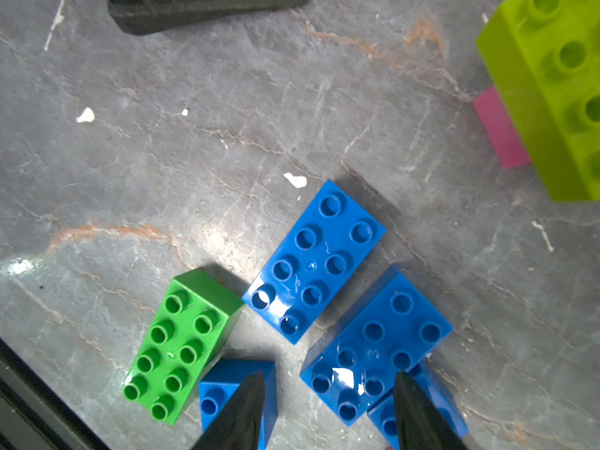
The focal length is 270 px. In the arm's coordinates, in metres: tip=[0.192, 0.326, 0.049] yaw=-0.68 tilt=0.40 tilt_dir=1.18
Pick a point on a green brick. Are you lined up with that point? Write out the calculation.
Green brick: pixel (182, 348)
Spot straight below the gripper: (337, 359)
Offset right in the image ≈ -0.071 m
Offset up in the image ≈ 0.000 m
Image right, in the arm's axes = (cos(yaw), sin(yaw)) = (cos(-0.68), sin(-0.68)) = (0.778, -0.629)
Image up, in the arm's axes = (-sin(yaw), cos(yaw)) = (0.629, 0.778)
Move = offset right × image right + offset up × image up = -0.071 × (0.778, -0.629) + 0.000 × (0.629, 0.778) = (-0.055, 0.045) m
Target = tip + move = (0.192, 0.326) + (-0.055, 0.045) = (0.137, 0.371) m
Length of the move = √((-0.055)² + 0.045²) = 0.071 m
Lined up (within 0.02 m)? 0.071 ≥ 0.02, so no
